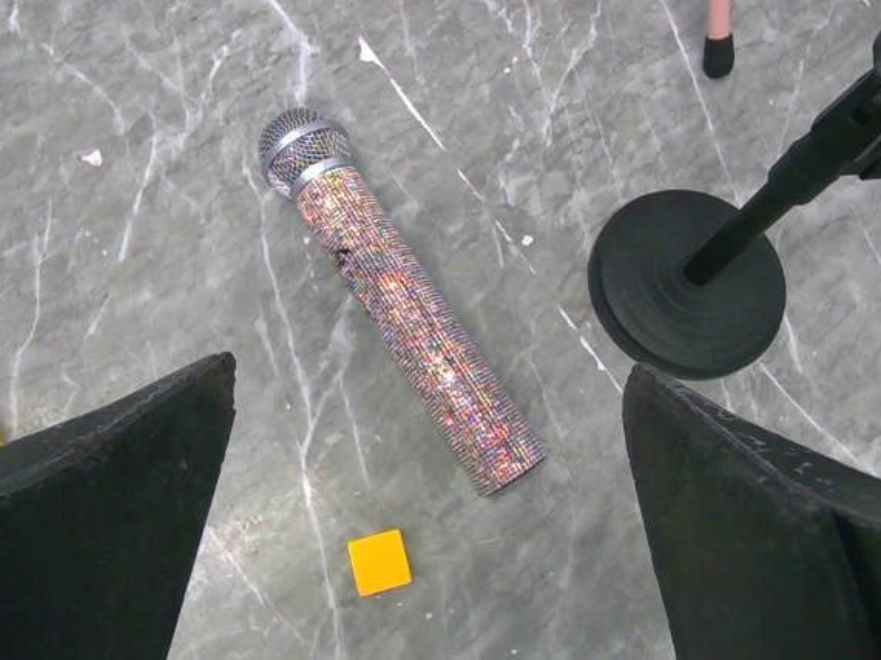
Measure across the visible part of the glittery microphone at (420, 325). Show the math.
Physical span ≈ 22.3 cm
Endpoints: (279, 115), (521, 474)
Span in the image = √((521 - 279)² + (474 - 115)²) = 433 px
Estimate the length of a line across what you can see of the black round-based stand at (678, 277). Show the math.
Physical span ≈ 11.2 cm
Endpoints: (616, 213), (755, 358)
Span in the image = √((755 - 616)² + (358 - 213)²) = 201 px
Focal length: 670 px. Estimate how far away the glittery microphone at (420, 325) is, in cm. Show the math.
Depth = focal length · physical span / span in the image = 670 · 22.3 / 433 = 34.5 cm
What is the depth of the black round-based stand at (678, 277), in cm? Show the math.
Depth = focal length · physical span / span in the image = 670 · 11.2 / 201 = 37.3 cm
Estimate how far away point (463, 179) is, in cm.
40.5
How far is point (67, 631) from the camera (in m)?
0.086
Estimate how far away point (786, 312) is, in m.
0.394
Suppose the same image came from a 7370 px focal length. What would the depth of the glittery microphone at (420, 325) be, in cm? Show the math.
Depth = focal length · physical span / span in the image = 7370 · 22.3 / 433 = 379.6 cm
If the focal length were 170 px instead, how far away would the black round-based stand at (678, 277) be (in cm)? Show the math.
Depth = focal length · physical span / span in the image = 170 · 11.2 / 201 = 9.5 cm
